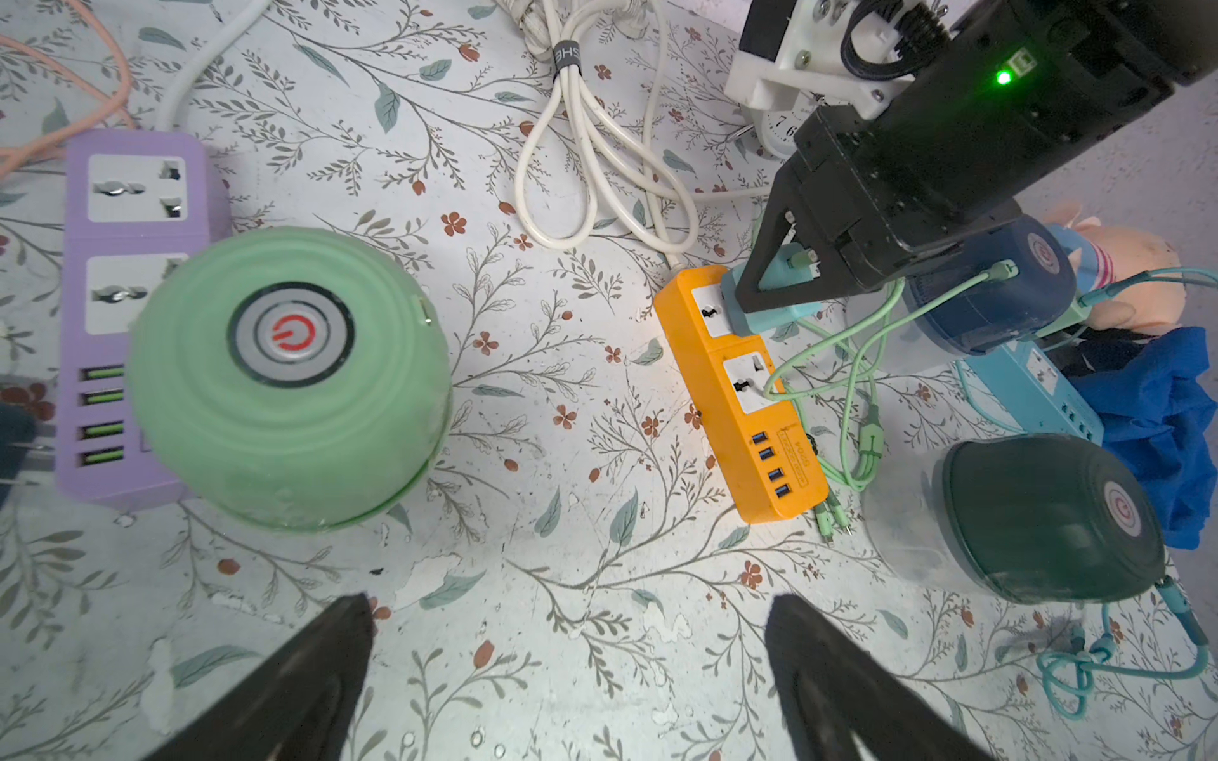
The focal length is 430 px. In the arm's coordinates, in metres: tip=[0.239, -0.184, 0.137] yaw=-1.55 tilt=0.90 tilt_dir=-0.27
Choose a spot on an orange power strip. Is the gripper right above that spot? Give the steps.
Orange power strip: pixel (744, 409)
Going straight down, the gripper lands at: (489, 586)
Error right in the picture: about 0.143 m
Error up in the picture: about 0.091 m
Picture right, in the arm's axes = (cos(yaw), sin(yaw)) = (cos(-1.55), sin(-1.55)) = (0.021, -1.000)
Picture up, in the arm's axes = (-sin(yaw), cos(yaw)) = (1.000, 0.021)
Move = error right * picture right + error up * picture up = 0.143 * (0.021, -1.000) + 0.091 * (1.000, 0.021) = (0.094, -0.141) m
Target = tip + move = (0.239, -0.184) + (0.094, -0.141) = (0.333, -0.325) m
Distance to move = sqrt(0.094^2 + (-0.141)^2) = 0.169 m
Lined up (within 0.02 m)? 0.169 >= 0.02, so no
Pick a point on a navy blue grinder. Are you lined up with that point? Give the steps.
Navy blue grinder: pixel (988, 289)
Going straight down, the gripper lands at: (489, 586)
Error right in the picture: about 0.297 m
Error up in the picture: about 0.165 m
Picture right, in the arm's axes = (cos(yaw), sin(yaw)) = (cos(-1.55), sin(-1.55)) = (0.021, -1.000)
Picture up, in the arm's axes = (-sin(yaw), cos(yaw)) = (1.000, 0.021)
Move = error right * picture right + error up * picture up = 0.297 * (0.021, -1.000) + 0.165 * (1.000, 0.021) = (0.171, -0.294) m
Target = tip + move = (0.239, -0.184) + (0.171, -0.294) = (0.410, -0.478) m
Distance to move = sqrt(0.171^2 + (-0.294)^2) = 0.340 m
Lined up (within 0.02 m)? 0.340 >= 0.02, so no
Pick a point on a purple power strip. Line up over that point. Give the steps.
Purple power strip: pixel (132, 197)
Going straight down, the gripper lands at: (489, 586)
Error right in the picture: about -0.171 m
Error up in the picture: about 0.150 m
Picture right, in the arm's axes = (cos(yaw), sin(yaw)) = (cos(-1.55), sin(-1.55)) = (0.021, -1.000)
Picture up, in the arm's axes = (-sin(yaw), cos(yaw)) = (1.000, 0.021)
Move = error right * picture right + error up * picture up = -0.171 * (0.021, -1.000) + 0.150 * (1.000, 0.021) = (0.146, 0.174) m
Target = tip + move = (0.239, -0.184) + (0.146, 0.174) = (0.385, -0.010) m
Distance to move = sqrt(0.146^2 + 0.174^2) = 0.227 m
Lined up before the move (within 0.02 m)? 0.227 >= 0.02, so no
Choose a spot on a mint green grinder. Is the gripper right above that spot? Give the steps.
Mint green grinder: pixel (289, 377)
Going straight down, the gripper lands at: (489, 586)
Error right in the picture: about -0.071 m
Error up in the picture: about 0.051 m
Picture right, in the arm's axes = (cos(yaw), sin(yaw)) = (cos(-1.55), sin(-1.55)) = (0.021, -1.000)
Picture up, in the arm's axes = (-sin(yaw), cos(yaw)) = (1.000, 0.021)
Move = error right * picture right + error up * picture up = -0.071 * (0.021, -1.000) + 0.051 * (1.000, 0.021) = (0.050, 0.072) m
Target = tip + move = (0.239, -0.184) + (0.050, 0.072) = (0.289, -0.112) m
Distance to move = sqrt(0.050^2 + 0.072^2) = 0.088 m
Lined up (within 0.02 m)? 0.088 >= 0.02, so no
